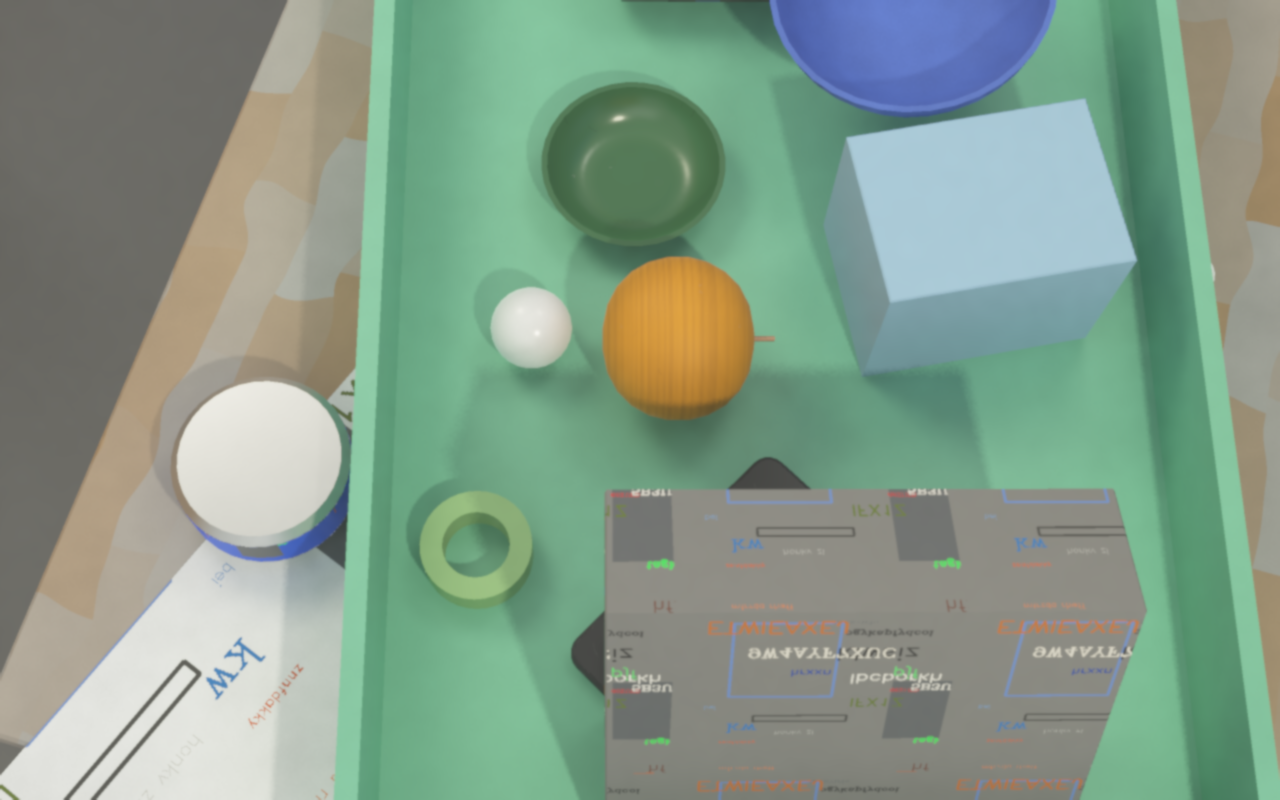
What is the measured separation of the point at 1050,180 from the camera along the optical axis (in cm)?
82.2

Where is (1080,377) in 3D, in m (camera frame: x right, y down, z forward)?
(0.222, -0.011, 0.890)

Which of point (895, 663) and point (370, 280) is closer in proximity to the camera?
point (895, 663)

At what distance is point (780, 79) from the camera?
0.946 metres

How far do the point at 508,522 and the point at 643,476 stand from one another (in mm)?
73

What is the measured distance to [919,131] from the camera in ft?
2.722

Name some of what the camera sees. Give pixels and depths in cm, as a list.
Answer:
- box [863,642]: 68.2 cm
- bowl [633,164]: 92.2 cm

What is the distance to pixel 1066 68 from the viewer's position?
952 millimetres

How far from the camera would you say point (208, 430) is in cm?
83.7

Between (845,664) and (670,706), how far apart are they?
73 mm

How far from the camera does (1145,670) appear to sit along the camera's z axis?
2.750 feet

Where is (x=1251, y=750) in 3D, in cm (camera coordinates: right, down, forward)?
(26.1, 15.0, 75.5)

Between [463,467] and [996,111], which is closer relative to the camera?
[463,467]

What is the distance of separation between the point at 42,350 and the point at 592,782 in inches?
50.12

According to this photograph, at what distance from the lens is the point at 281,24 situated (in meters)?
0.957

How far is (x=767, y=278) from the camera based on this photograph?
906 millimetres

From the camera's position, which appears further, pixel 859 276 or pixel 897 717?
pixel 859 276

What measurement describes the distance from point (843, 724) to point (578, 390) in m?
0.240
